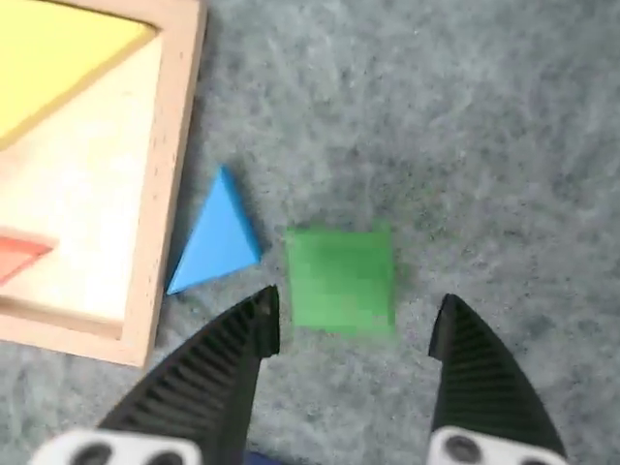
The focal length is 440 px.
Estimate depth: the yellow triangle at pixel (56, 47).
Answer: About 5.1 in.
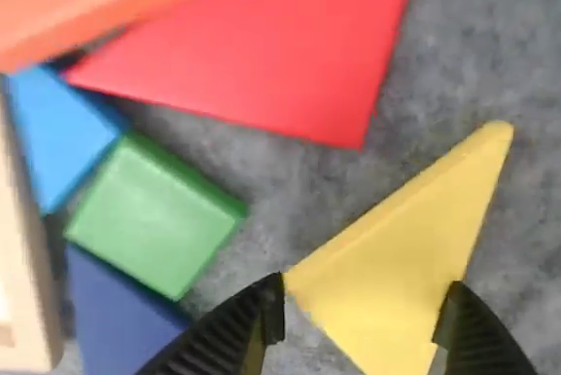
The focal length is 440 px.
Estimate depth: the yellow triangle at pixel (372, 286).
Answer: About 4.4 in.
